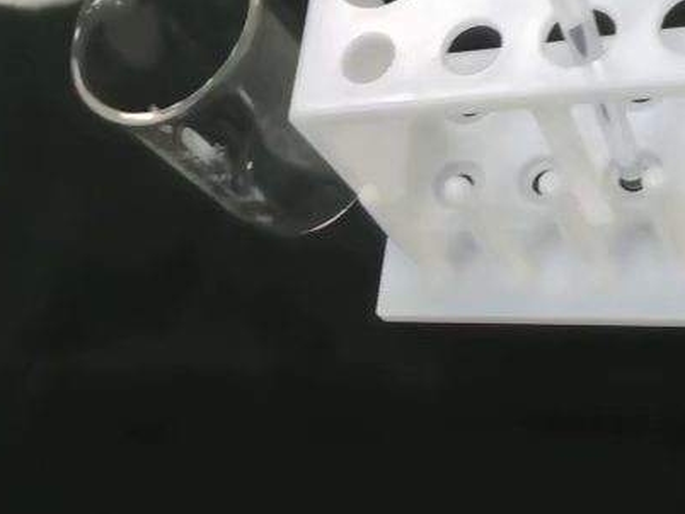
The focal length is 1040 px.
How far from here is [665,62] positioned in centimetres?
25.2

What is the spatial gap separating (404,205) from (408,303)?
42 mm

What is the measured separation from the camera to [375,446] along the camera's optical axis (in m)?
0.343

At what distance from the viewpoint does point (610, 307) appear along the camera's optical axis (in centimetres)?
32.1

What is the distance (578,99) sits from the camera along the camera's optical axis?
10.34 inches

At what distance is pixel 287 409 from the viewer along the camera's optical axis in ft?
1.188

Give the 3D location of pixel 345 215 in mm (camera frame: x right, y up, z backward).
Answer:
(1, 15, -382)

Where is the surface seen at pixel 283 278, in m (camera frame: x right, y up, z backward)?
(-0.022, -0.008, -0.383)

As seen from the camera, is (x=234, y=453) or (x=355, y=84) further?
(x=234, y=453)

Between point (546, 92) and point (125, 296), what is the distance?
0.210 metres

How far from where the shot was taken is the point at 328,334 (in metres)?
0.366

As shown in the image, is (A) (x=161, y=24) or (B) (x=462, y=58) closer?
(B) (x=462, y=58)

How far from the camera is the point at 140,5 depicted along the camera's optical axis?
341mm

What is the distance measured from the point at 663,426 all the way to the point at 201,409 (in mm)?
161

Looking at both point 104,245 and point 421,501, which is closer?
point 421,501

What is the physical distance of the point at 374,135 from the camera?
0.998ft

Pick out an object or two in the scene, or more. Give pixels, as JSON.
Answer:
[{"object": "thin clear glass rod", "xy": [566, 11]}, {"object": "empty clear glass beaker", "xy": [196, 79]}]

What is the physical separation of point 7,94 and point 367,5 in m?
0.231
